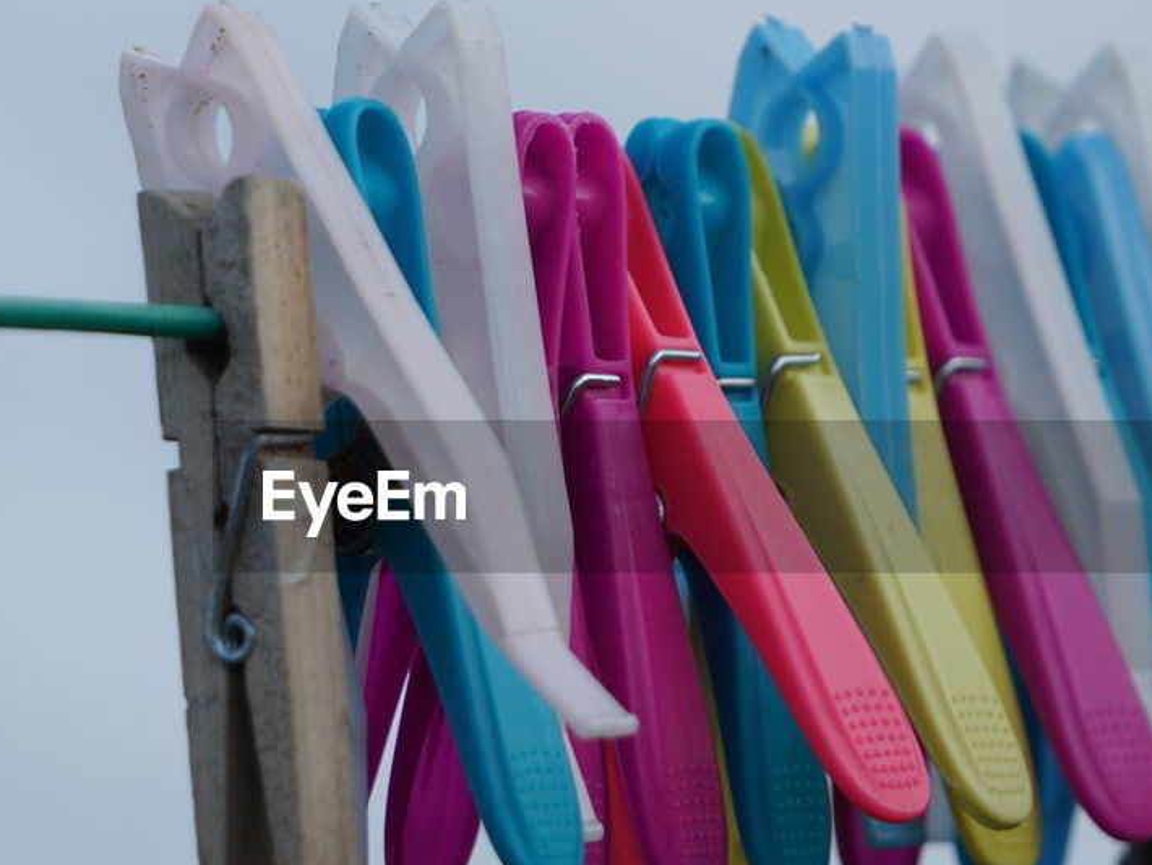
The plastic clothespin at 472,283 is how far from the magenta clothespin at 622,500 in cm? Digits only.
2.5
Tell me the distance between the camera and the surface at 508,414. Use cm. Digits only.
29.9
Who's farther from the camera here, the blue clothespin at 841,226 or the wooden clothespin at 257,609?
blue clothespin
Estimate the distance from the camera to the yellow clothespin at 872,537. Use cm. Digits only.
31.5
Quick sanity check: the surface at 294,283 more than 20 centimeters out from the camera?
Yes
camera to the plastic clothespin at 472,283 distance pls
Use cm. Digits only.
30.2
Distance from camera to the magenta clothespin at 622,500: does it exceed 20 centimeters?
Yes
